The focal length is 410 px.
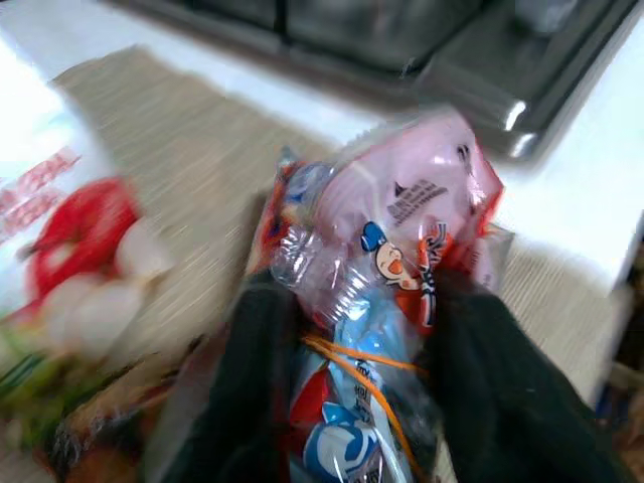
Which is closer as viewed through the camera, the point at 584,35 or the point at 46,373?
the point at 46,373

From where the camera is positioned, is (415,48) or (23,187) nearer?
(23,187)

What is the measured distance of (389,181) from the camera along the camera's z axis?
8.3cm

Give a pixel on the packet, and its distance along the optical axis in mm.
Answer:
(386, 301), 79 mm

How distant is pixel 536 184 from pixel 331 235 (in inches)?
5.81

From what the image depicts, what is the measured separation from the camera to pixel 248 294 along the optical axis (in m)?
0.075

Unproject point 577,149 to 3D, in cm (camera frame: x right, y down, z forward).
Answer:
(12.4, -4.6, 20.2)

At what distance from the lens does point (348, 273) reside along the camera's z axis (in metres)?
0.078

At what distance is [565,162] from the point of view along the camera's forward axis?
7.75 inches

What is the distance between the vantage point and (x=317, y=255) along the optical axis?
8.0 cm

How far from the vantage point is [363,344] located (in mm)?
75

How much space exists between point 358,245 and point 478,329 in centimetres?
2.6

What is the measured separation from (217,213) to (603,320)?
0.157 metres

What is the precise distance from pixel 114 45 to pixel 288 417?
11.67 inches

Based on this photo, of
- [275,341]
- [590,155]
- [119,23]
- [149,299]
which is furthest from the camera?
[119,23]

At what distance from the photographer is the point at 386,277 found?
3.15 inches

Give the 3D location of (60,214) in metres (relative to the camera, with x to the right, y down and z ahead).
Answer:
(-0.071, -0.007, 0.107)

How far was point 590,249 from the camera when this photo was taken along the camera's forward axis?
167 mm
